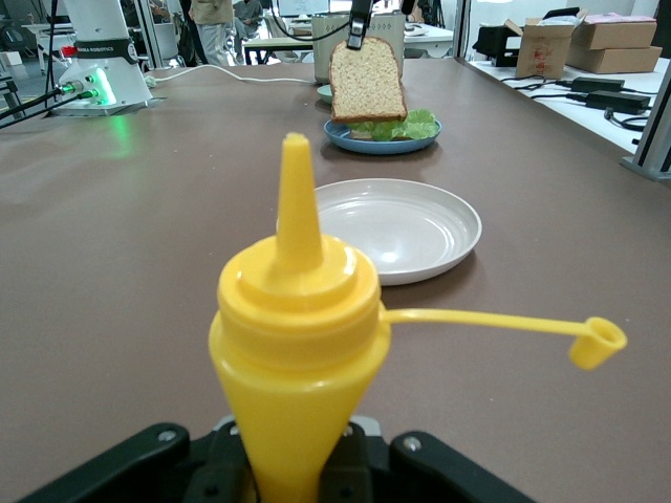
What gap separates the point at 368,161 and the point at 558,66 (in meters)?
0.912

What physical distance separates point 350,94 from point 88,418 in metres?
0.566

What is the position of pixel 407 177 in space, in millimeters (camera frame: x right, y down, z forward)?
(96, -105, 561)

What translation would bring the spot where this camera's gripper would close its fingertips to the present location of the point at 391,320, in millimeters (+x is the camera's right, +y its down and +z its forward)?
(28, -39, -37)

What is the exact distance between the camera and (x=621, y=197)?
48.8 centimetres

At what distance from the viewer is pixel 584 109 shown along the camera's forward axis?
2.878ft

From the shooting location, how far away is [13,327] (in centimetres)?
32.2

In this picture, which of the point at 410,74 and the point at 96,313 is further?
the point at 410,74

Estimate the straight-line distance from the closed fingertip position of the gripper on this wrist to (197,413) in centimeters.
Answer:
12.1

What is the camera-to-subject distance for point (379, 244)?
0.400 m

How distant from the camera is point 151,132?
31.34 inches

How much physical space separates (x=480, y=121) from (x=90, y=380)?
0.774 meters

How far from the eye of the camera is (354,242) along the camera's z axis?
0.403 meters

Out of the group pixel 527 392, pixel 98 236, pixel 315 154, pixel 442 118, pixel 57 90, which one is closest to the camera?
pixel 527 392

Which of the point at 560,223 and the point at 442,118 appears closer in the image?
the point at 560,223

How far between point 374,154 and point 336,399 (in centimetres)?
58.0

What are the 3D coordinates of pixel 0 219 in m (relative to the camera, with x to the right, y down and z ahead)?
(-0.412, -0.041, 0.490)

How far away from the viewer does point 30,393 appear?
10.46 inches

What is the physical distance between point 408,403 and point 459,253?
0.548 ft

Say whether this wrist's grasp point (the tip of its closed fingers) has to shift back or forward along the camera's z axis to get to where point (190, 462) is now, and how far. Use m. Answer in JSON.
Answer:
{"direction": "back", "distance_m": 0.058}

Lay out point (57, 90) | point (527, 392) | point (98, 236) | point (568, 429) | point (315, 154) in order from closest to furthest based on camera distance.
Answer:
1. point (568, 429)
2. point (527, 392)
3. point (98, 236)
4. point (315, 154)
5. point (57, 90)

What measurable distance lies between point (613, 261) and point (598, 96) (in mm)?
696

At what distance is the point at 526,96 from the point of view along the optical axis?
0.971m

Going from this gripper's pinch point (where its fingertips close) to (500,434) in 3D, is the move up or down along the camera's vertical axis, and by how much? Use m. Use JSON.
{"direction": "down", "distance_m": 0.044}

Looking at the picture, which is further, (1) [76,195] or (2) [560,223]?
(1) [76,195]

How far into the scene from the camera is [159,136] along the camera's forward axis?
30.41 inches

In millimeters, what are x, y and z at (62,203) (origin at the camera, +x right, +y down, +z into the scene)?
(-360, -65, 524)
